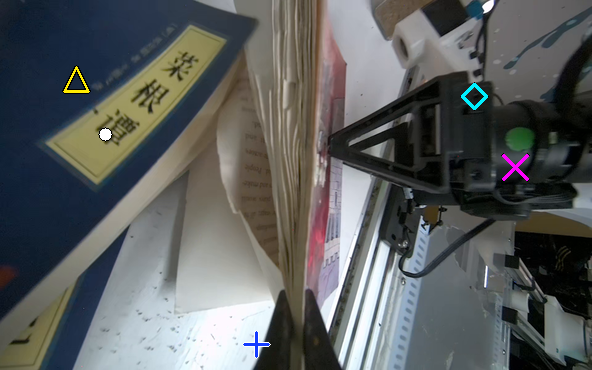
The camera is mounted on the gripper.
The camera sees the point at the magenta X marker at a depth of 14.2 cm.
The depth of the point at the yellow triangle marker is 9.5 cm.
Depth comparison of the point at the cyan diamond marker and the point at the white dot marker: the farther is the point at the cyan diamond marker.
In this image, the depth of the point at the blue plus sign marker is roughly 17.7 cm.
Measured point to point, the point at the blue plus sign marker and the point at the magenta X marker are 23.2 cm apart.
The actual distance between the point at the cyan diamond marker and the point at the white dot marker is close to 19.8 cm.
